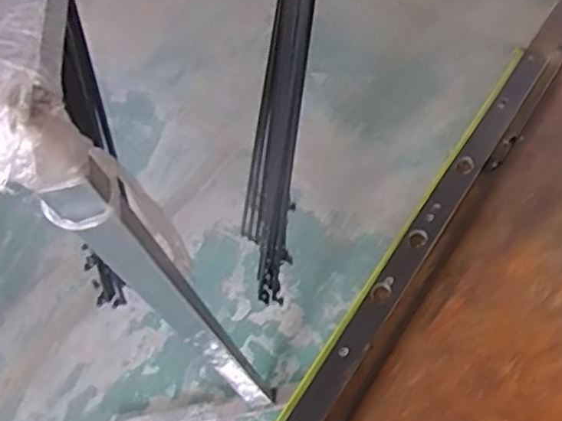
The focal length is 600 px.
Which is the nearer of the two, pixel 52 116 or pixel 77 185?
pixel 52 116

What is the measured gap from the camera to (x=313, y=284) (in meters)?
1.69

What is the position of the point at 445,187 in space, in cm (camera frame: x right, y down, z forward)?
(24.4, -3.3, 87.6)

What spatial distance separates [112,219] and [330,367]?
0.31m

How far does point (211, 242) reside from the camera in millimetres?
1803

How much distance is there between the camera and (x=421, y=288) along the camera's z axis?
2.627ft

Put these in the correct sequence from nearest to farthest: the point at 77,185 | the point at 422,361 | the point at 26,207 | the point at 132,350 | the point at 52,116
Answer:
1. the point at 52,116
2. the point at 77,185
3. the point at 422,361
4. the point at 132,350
5. the point at 26,207

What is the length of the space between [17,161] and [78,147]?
5.1cm

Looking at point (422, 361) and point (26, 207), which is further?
point (26, 207)

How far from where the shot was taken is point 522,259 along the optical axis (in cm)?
80.0

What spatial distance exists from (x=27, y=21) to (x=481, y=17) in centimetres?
191.5

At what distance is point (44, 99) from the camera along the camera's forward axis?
1.772ft

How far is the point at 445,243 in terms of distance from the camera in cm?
83.3

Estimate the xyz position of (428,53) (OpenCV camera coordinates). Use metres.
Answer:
(0.531, -0.544, 2.163)

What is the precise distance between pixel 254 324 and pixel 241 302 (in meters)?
0.08

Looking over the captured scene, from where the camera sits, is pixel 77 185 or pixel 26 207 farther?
pixel 26 207

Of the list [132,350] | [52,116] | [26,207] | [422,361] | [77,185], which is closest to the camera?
[52,116]

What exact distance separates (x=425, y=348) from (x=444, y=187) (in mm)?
251

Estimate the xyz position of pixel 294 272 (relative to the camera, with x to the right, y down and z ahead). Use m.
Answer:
(0.045, 0.179, 1.703)

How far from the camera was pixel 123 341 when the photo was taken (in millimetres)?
1693

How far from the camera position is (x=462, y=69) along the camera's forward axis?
2090 millimetres

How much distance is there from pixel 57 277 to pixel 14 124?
1.41 metres

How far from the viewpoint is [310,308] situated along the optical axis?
166.1 centimetres
